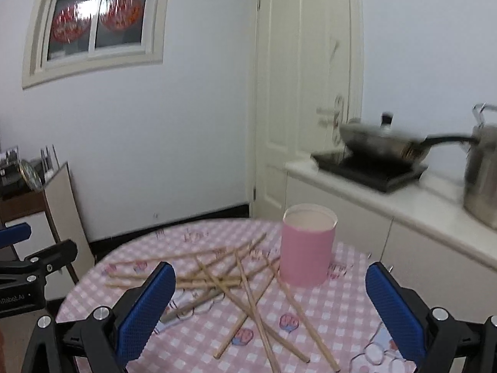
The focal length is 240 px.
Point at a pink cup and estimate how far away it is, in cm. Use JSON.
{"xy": [299, 237], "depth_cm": 31.9}
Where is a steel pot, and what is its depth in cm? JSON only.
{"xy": [380, 142], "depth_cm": 58.7}
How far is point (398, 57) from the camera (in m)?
0.758
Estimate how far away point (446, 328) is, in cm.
5.6
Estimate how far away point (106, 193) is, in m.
1.356
